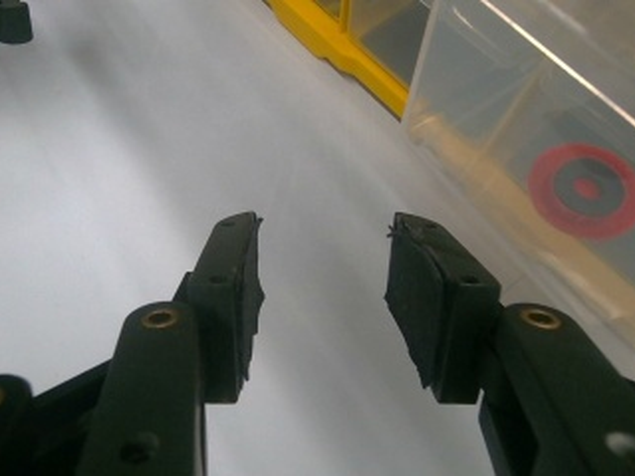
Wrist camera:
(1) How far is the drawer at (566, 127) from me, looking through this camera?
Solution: around 19 centimetres
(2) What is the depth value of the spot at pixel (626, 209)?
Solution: around 19 centimetres
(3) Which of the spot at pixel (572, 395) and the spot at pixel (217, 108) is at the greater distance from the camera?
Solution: the spot at pixel (217, 108)
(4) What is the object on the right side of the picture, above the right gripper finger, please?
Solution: A clear plastic container
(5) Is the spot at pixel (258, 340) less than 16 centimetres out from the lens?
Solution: no
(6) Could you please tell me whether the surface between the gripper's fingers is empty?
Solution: Yes, there is nothing on the surface between the fingers.
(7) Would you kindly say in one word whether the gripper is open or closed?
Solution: Open
